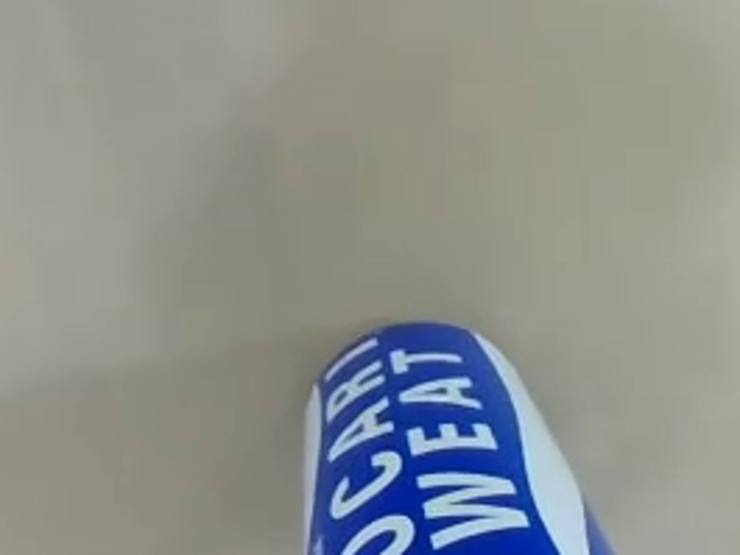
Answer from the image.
Question: So how far away from us is pixel <149, 500> in this picture? Roughly is fine. Say it as you would aloud.
Answer: twenty-four centimetres

Question: how far away is pixel <154, 46> from the camera in this shot
Roughly is fine. Say it as you would aloud.
Answer: twenty-one centimetres

Question: What is the Euclidean distance between pixel <682, 416> and pixel <414, 403>? Roughly is fine. Say it as you would aloud.
Answer: ten centimetres

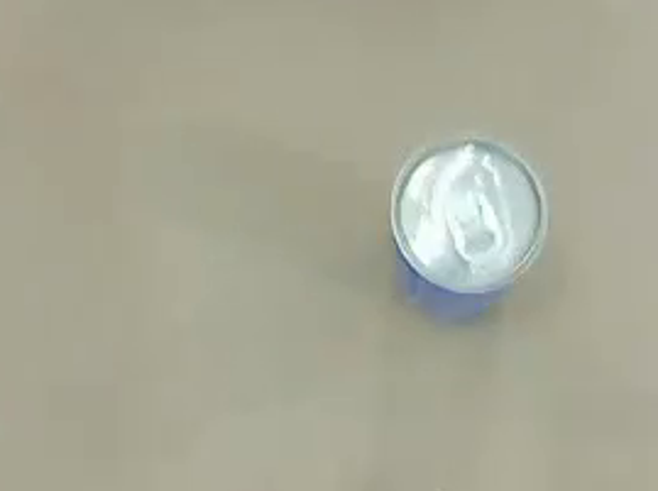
Question: So how far away from us is pixel <248, 367> in this picture? Roughly is fine. Say it as you would aloud.
Answer: thirty-seven centimetres

Question: how far away is pixel <353, 18> from the camera in this shot
Roughly is fine. Say it as you would aloud.
Answer: thirty-nine centimetres

Question: What is the Euclidean distance between pixel <612, 436> and pixel <248, 367>? Roughly is fine. Say it as you would aloud.
Answer: fifteen centimetres

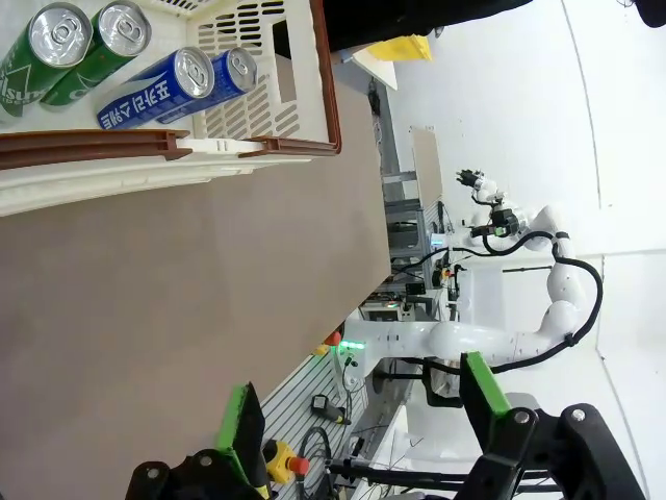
Question: So how far away from us is pixel <580, 117> in this picture? Roughly is fine. Say it as you would aloud.
Answer: three hundred sixty centimetres

Question: how far away is pixel <443, 148> from the camera in this shot
Roughly is fine. Say it as you would aloud.
Answer: four hundred fifty-four centimetres

Question: What is the Euclidean distance between pixel <443, 148> and pixel <428, 418>? Roughly is fine. Say it as you would aloud.
Answer: three hundred twenty-six centimetres

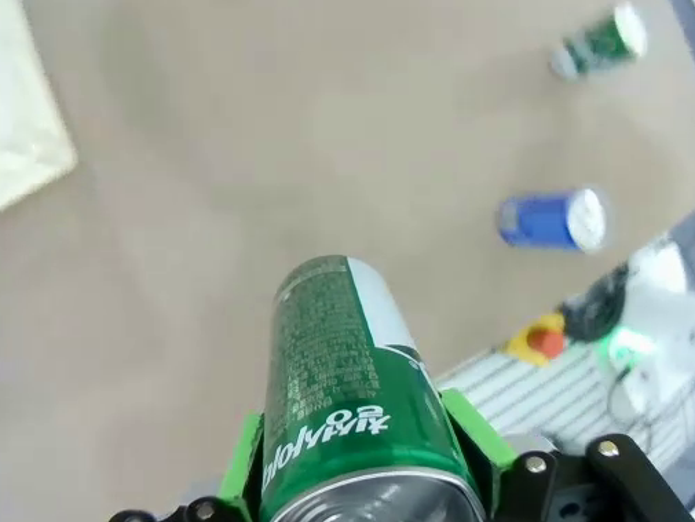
Question: So how far away from us is pixel <249, 130> in this picture? Roughly is fine. Say it as you would aloud.
Answer: forty-six centimetres

Question: how far away is pixel <391, 218> from the camera in this shot
Roughly is fine. Say it as you would aloud.
Answer: fifty centimetres

Question: What is the Euclidean distance between pixel <514, 21> and pixel <391, 218>? Roughly is fine. Say it as you would aloud.
Answer: twenty-eight centimetres

